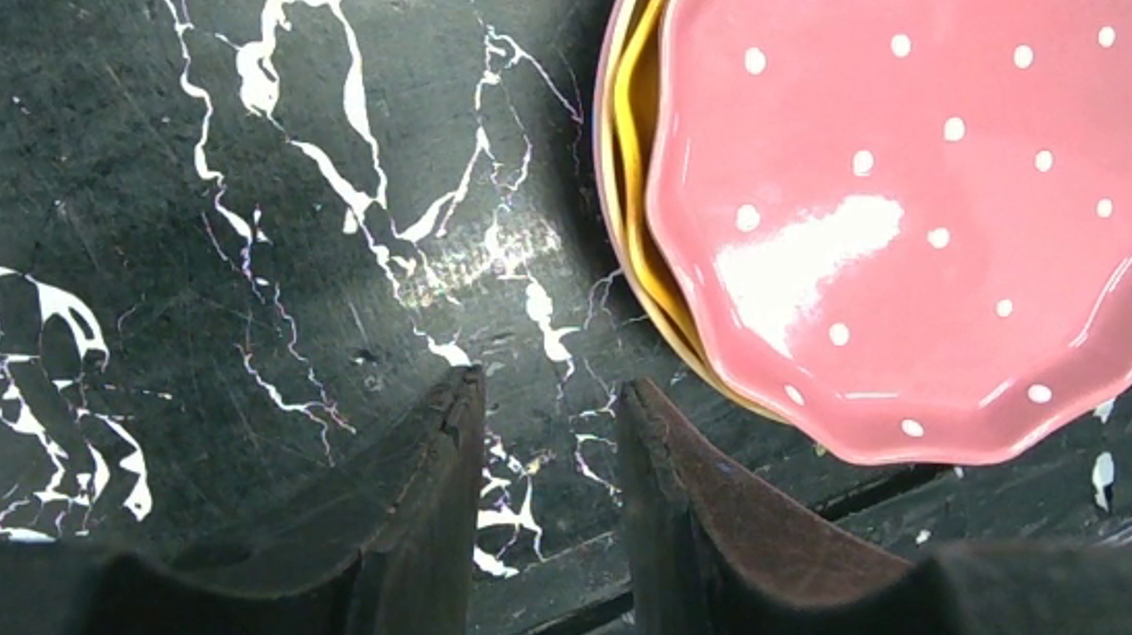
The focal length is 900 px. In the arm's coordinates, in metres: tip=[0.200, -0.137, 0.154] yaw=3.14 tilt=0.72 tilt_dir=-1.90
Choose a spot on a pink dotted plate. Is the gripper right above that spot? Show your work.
Pink dotted plate: at (959, 63)
Spot straight below the gripper: (428, 254)
Offset right in the image ≈ 0.151 m
Offset up in the image ≈ 0.059 m
Image right, in the arm's axes = (cos(yaw), sin(yaw)) = (cos(3.14), sin(3.14)) = (-1.000, 0.002)
Image up, in the arm's axes = (-sin(yaw), cos(yaw)) = (-0.002, -1.000)
Move = offset right * image right + offset up * image up = 0.151 * (-1.000, 0.002) + 0.059 * (-0.002, -1.000) = (-0.151, -0.059) m
Target = tip + move = (0.200, -0.137) + (-0.151, -0.059) = (0.049, -0.196) m
Length of the move = sqrt((-0.151)^2 + (-0.059)^2) = 0.162 m
Lined up (within 0.02 m)? 0.162 >= 0.02, so no
